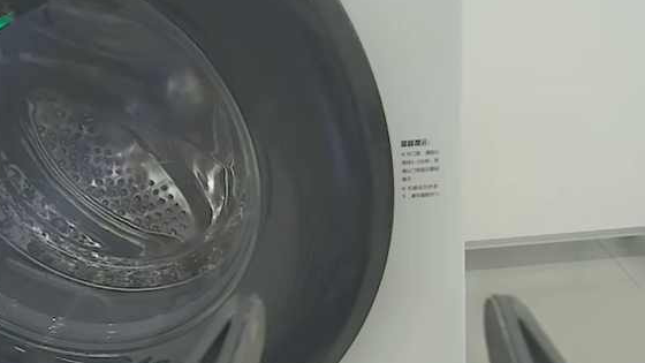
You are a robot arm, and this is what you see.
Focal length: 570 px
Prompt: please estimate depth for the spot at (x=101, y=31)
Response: Looks like 426 millimetres.

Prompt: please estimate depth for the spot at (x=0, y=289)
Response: Looks like 484 millimetres.

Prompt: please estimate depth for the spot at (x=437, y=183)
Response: Looks like 424 millimetres.

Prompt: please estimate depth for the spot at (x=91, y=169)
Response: Looks like 478 millimetres.

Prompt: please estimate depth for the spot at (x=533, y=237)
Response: Looks like 1124 millimetres.

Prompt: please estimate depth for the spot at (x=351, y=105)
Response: Looks like 358 millimetres.

